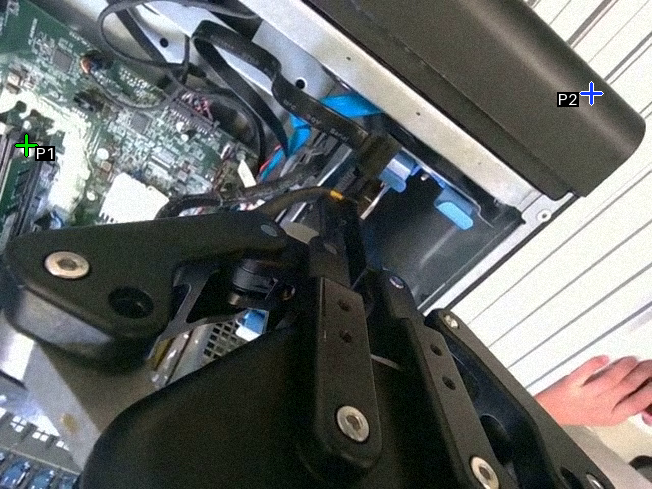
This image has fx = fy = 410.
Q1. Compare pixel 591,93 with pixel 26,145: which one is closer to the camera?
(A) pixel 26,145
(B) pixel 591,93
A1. (B)

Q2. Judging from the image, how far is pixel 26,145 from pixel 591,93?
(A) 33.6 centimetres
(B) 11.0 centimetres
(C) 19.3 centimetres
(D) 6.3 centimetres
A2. (A)

